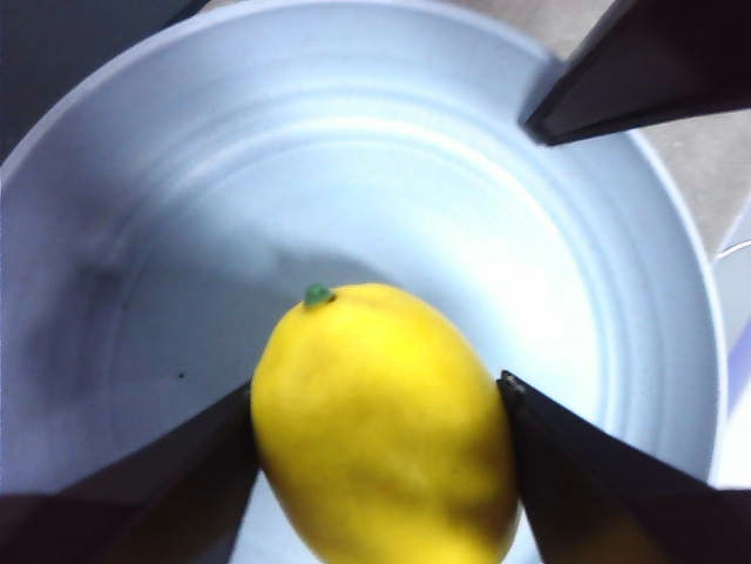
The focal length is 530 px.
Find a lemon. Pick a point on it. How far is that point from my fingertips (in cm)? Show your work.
Where the fingertips would meet: at (383, 390), depth ≈ 13.3 cm
Lemon: at (380, 423), depth ≈ 10.3 cm
Forward = object depth - fingertip depth = 10.3 - 13.3 = -3.0 cm
Right of the fingertips ≈ -0.1 cm
Down from the fingertips ≈ 0.0 cm
Straight-line distance = sqrt(forward^2 + right^2 + down^2) = sqrt((-3.0)^2 + (-0.1)^2 + 0.0^2) = 3.0 cm
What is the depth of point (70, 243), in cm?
15.3
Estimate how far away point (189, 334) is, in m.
0.173
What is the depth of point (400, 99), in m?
0.186
